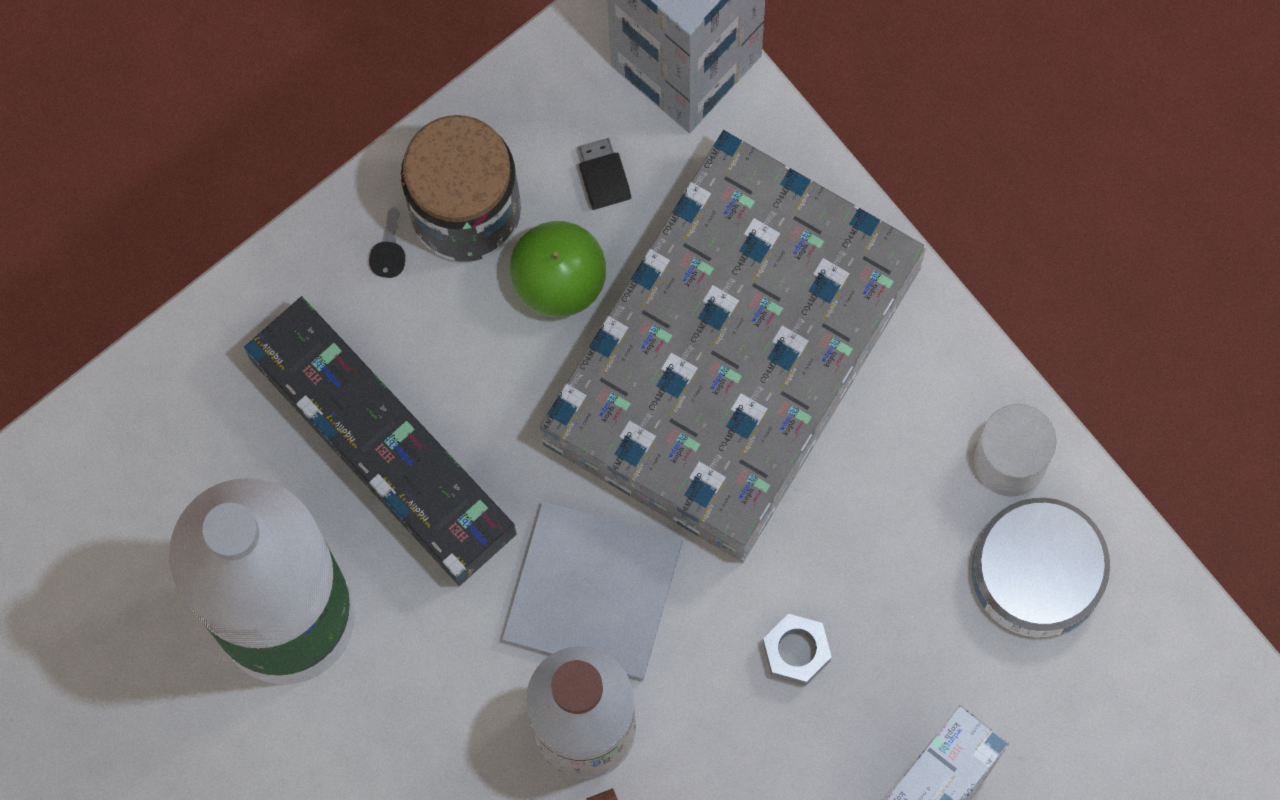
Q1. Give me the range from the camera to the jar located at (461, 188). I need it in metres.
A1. Looks like 2.42 m.

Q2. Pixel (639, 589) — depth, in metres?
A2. The camera is 2.46 m from pixel (639, 589).

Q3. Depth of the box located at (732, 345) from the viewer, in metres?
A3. Roughly 2.44 m.

